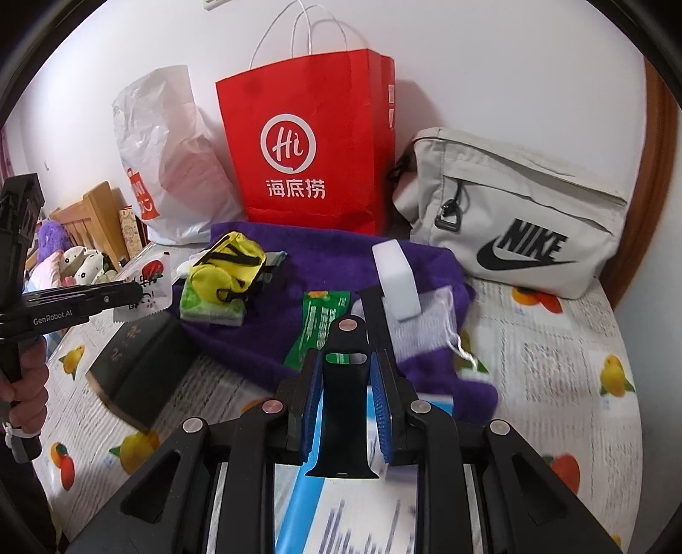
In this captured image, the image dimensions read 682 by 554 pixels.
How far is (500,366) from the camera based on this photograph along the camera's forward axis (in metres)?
0.227

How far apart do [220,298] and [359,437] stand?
0.684 ft

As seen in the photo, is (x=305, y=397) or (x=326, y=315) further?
(x=326, y=315)

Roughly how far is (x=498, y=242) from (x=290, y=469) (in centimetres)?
31.7

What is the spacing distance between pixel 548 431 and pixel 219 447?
26.5 cm

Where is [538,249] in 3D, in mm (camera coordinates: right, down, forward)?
(231, -49, 254)

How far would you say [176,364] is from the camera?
22.1 cm

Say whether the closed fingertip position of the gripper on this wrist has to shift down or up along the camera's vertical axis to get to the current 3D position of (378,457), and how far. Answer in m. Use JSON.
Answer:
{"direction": "down", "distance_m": 0.060}

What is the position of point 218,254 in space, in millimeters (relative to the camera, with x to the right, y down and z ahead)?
(-147, -40, 275)

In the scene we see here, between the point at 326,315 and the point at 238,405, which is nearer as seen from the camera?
the point at 238,405

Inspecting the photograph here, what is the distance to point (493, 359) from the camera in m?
0.235

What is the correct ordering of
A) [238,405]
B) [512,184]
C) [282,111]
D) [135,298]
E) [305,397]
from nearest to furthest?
[305,397]
[135,298]
[238,405]
[512,184]
[282,111]

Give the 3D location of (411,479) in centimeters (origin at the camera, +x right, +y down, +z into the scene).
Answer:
(3.7, 10.8, 11.8)

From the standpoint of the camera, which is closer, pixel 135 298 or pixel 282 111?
pixel 135 298

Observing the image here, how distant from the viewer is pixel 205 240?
40.7 centimetres

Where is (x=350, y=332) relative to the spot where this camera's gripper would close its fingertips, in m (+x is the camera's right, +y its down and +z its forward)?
(0.001, -0.015, 0.003)

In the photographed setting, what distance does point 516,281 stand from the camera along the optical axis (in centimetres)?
29.2

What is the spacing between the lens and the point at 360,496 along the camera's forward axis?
11.3cm

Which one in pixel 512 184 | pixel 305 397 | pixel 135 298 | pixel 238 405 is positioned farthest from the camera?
pixel 512 184

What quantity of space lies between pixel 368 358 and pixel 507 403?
0.581ft

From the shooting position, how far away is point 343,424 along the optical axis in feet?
0.343

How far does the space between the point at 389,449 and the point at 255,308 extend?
260mm

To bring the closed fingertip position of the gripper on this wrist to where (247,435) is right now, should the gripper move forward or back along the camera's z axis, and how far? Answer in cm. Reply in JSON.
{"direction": "back", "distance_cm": 6.9}

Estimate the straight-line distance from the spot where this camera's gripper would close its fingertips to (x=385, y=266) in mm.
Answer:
134

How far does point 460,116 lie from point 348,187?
8.53 inches

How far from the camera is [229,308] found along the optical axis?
261 mm

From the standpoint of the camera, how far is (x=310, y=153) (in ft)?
0.980
